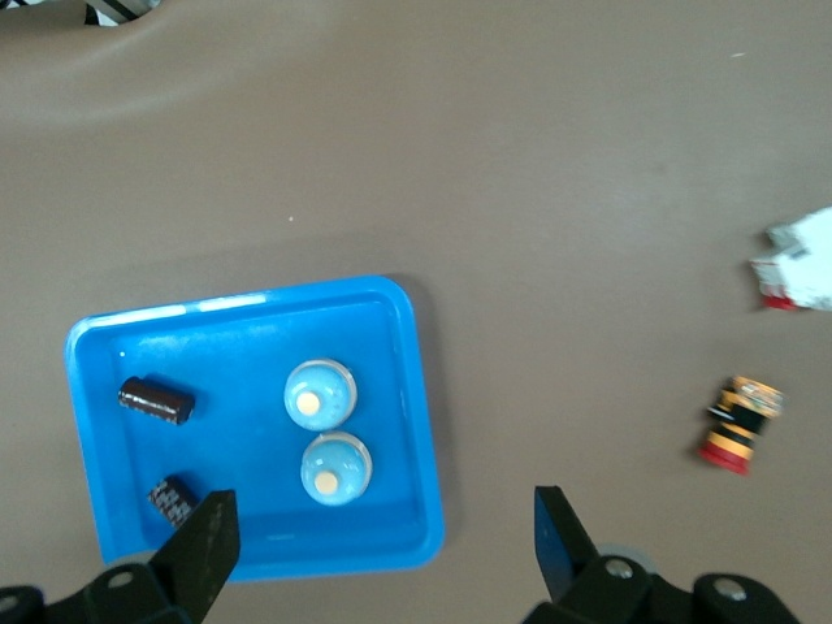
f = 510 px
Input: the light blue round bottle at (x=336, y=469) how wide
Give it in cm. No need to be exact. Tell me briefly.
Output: About 6 cm.
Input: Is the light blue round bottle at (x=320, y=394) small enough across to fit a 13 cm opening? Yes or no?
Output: yes
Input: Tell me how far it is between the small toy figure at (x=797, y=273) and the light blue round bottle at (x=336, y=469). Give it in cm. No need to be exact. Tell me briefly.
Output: Roughly 41 cm in a straight line.
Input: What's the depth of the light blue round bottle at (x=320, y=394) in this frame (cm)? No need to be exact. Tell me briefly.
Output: Close to 44 cm.
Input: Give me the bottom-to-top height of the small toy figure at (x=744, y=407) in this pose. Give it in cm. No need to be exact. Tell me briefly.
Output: Its top is 3 cm up.
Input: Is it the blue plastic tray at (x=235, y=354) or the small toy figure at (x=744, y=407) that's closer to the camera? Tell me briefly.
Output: That's the small toy figure.
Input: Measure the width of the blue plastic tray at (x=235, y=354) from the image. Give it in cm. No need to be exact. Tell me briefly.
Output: I'd say 33 cm.
